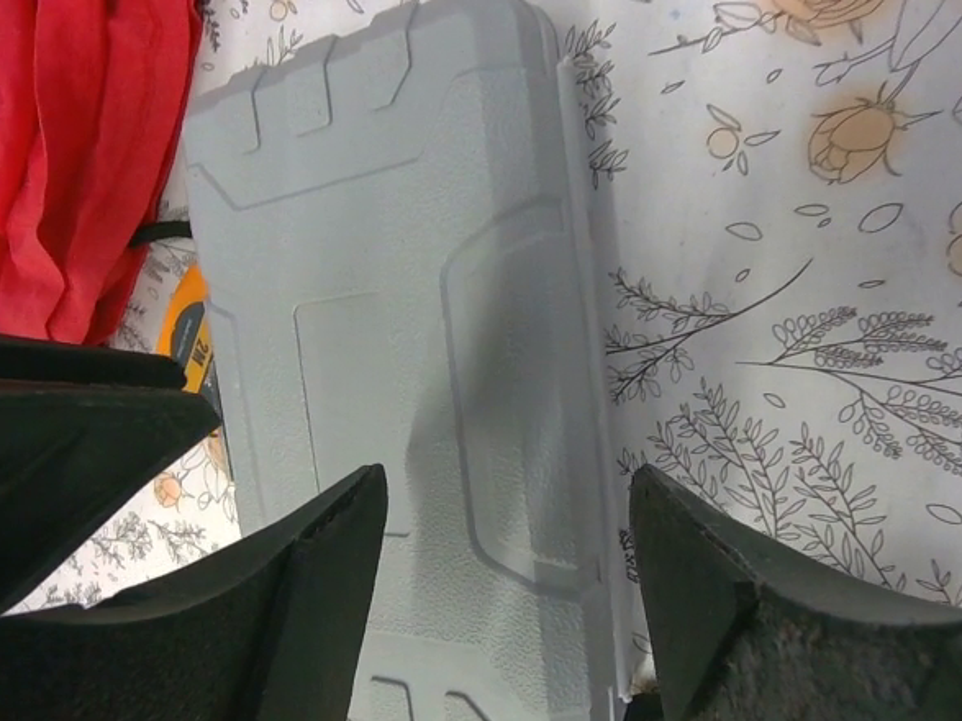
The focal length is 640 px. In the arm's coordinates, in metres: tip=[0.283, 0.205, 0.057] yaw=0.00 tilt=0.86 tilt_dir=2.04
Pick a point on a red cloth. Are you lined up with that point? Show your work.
Red cloth: pixel (82, 77)
Going straight down, the gripper lands at: (513, 477)
Gap right in the picture ≈ -0.204 m
Gap up in the picture ≈ 0.132 m
Picture right, in the arm's axes = (cos(yaw), sin(yaw)) = (cos(0.00), sin(0.00)) = (1.000, 0.000)
Picture up, in the arm's axes = (-sin(yaw), cos(yaw)) = (0.000, 1.000)
Move = gap right · picture right + gap up · picture up = -0.204 · (1.000, 0.000) + 0.132 · (0.000, 1.000) = (-0.204, 0.132) m
New position = tip + move = (0.283, 0.205) + (-0.204, 0.132) = (0.079, 0.337) m
Distance to move = √((-0.204)² + 0.132²) = 0.243 m
Lined up (within 0.02 m)? 0.243 ≥ 0.02, so no
